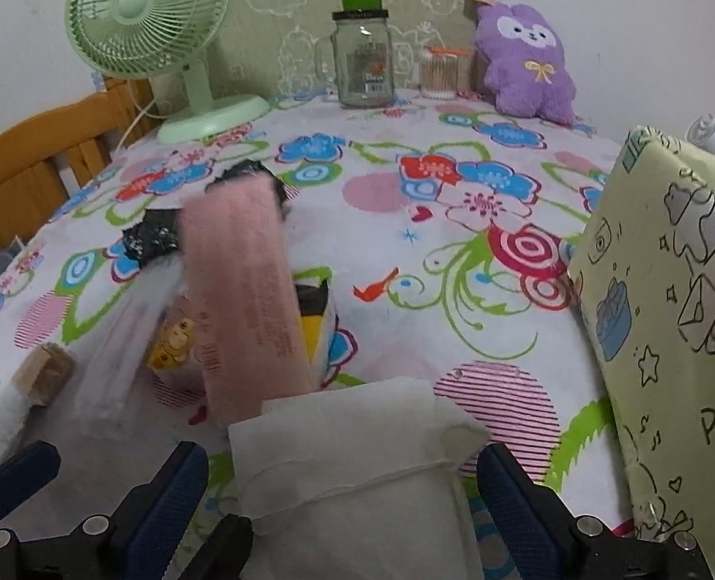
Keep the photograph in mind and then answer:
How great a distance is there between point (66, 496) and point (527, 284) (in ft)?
0.822

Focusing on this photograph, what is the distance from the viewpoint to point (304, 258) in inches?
8.44

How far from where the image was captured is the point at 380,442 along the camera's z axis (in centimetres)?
10.0

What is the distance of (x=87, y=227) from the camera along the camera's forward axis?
29.0cm

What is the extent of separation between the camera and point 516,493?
0.079m

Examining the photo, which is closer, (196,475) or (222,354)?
(196,475)

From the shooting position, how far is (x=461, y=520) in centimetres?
8.6

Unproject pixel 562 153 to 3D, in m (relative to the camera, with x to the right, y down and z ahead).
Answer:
(0.215, -0.152, 0.341)

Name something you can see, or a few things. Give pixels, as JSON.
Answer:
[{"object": "yellow-green box", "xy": [713, 341]}]

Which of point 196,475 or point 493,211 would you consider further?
point 493,211

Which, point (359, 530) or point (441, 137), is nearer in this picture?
point (359, 530)

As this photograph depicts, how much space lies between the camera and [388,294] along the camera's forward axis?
0.615 ft

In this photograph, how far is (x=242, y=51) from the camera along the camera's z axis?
20.34 inches

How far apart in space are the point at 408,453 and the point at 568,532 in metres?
0.049

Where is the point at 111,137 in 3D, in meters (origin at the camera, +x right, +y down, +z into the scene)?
(-0.468, -0.320, 0.583)

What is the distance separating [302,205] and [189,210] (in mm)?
132

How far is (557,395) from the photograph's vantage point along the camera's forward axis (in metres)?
0.138

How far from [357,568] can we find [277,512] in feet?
0.092
